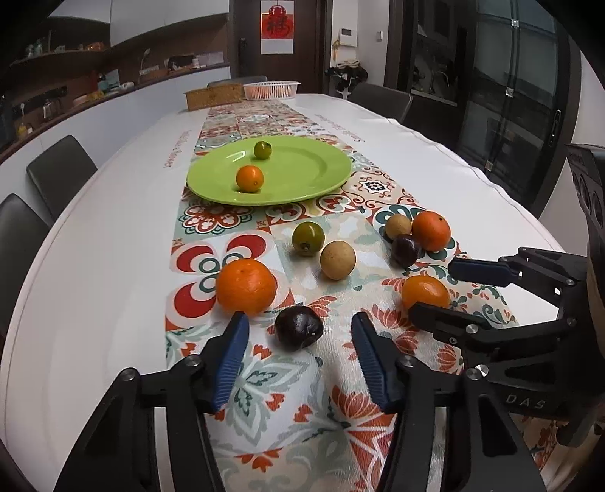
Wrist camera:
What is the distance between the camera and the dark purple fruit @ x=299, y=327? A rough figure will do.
13 cm

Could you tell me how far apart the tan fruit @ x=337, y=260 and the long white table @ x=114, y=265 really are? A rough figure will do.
22 cm

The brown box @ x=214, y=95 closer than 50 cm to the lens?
No

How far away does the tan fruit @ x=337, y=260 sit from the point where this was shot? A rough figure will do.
16 cm

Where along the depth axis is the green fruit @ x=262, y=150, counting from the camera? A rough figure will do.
31 cm

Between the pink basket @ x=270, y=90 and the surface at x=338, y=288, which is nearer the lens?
The surface at x=338, y=288

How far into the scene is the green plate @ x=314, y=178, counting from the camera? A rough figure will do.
28 cm

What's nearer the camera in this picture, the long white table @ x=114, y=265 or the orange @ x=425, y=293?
The orange

